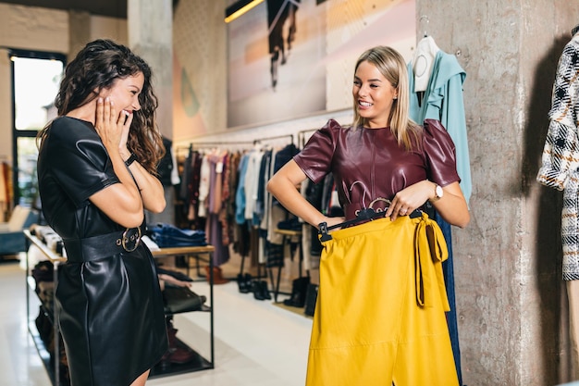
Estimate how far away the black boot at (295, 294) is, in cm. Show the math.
Edge pixels: (300, 276), (294, 307)
True size ≈ 32.1 cm
Size in the image = √((300 − 294)² + (307 − 276)²) = 32 px
Focal length ≈ 560 px
Depth = focal length × true size / size in the image = 560 × 32.1 / 32 = 561.8 cm
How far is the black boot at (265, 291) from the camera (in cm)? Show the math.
Edge pixels: (262, 280), (267, 299)
True size ≈ 21.8 cm
Size in the image = √((267 − 262)² + (299 − 280)²) = 20 px
Depth = focal length × true size / size in the image = 560 × 21.8 / 20 = 610.4 cm
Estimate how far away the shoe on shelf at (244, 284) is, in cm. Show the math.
Edge pixels: (244, 273), (244, 293)
True size ≈ 23.7 cm
Size in the image = 293 − 273 = 20 px
Depth = focal length × true size / size in the image = 560 × 23.7 / 20 = 663.6 cm
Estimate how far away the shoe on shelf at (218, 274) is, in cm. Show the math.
Edge pixels: (206, 279), (227, 279)
True size ≈ 26.5 cm
Size in the image = 227 − 206 = 21 px
Depth = focal length × true size / size in the image = 560 × 26.5 / 21 = 706.7 cm
